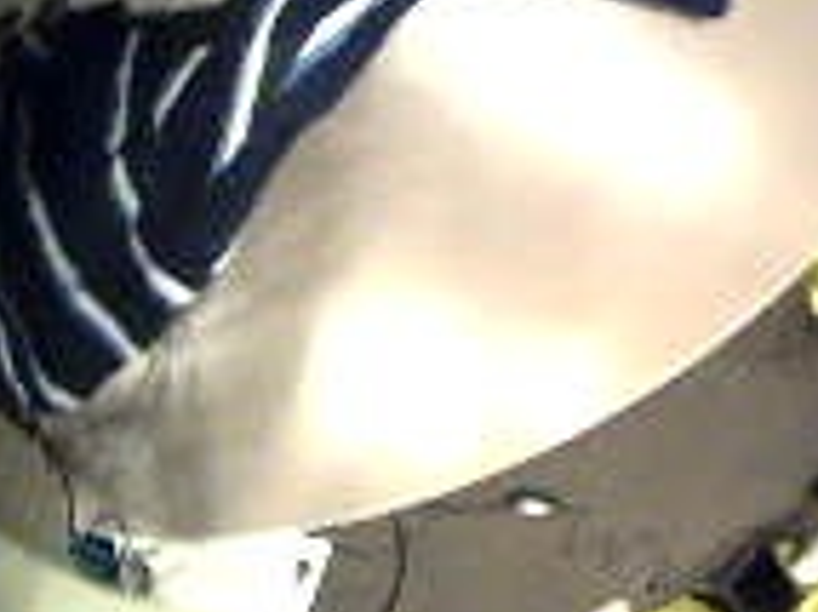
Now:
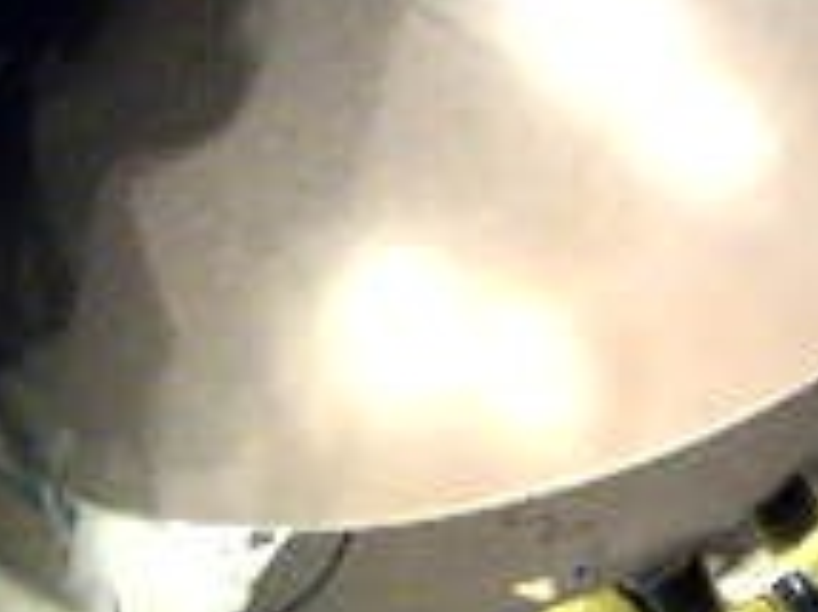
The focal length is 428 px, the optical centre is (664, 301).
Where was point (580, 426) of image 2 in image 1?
[503, 407]
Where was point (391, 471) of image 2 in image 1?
[375, 460]
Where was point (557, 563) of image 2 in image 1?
[627, 581]
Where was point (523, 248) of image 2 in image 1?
[411, 288]
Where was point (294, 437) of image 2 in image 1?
[304, 443]
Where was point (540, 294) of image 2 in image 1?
[433, 315]
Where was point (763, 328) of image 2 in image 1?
[636, 305]
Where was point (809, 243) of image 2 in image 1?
[646, 229]
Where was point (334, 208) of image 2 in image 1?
[294, 290]
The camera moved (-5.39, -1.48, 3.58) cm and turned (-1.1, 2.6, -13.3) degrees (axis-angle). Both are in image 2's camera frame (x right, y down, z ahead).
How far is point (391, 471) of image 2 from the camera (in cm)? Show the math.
Same point in image 1: (375, 460)
Lens distortion: too large to triangulate
Depth ≈ 9.8 cm
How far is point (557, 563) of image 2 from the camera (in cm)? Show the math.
Same point in image 1: (627, 581)
Lens distortion: too large to triangulate
Depth ≈ 174.5 cm
